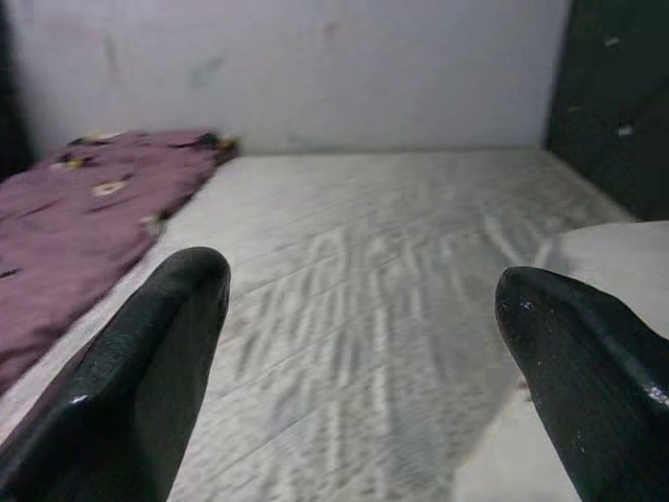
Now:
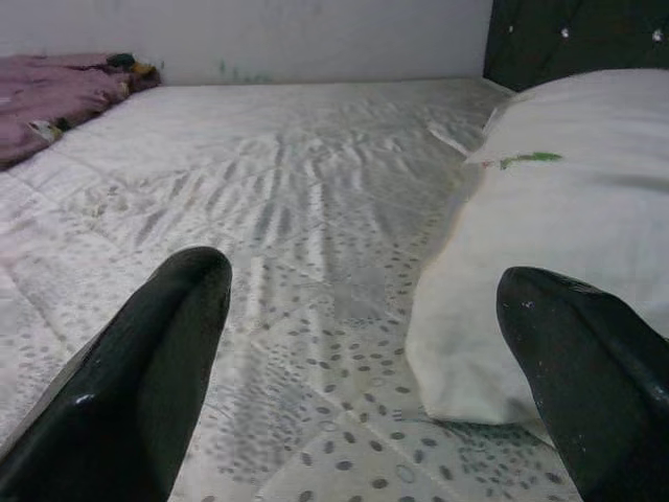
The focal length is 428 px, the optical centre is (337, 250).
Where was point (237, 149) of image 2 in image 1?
[311, 252]
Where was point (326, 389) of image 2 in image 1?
out of view
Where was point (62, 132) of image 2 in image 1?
[164, 222]
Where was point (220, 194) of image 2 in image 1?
[299, 316]
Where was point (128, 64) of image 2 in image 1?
[215, 142]
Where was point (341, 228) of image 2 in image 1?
[401, 369]
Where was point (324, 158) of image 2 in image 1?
[387, 269]
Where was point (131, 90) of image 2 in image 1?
[216, 164]
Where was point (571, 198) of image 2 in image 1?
hidden
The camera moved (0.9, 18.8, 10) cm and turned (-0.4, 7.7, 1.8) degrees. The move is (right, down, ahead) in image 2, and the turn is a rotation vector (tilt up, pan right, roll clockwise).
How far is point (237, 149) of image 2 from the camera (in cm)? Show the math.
In image 1: (311, 252)
Lens distortion: small
Corrected for the turn = (311, 252) rotated by (0.4, -7.7, -1.8) degrees = (252, 251)
Parallax in y = 251 − 149 = 102 px
Pixels from centre = 251 − 250 = 1 px
Depth = (focal length × move down − pixels from centre × move ahead) ÷ parallax = (428 × 18.8 − 1 × 10) ÷ 102 = (8046.4 − 10) ÷ 102 = 8036.4 ÷ 102 = 78.8 cm
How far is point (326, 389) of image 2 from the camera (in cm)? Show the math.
In image 1: out of view, so can't triangulate
Estimated depth ≈ 29.8 cm
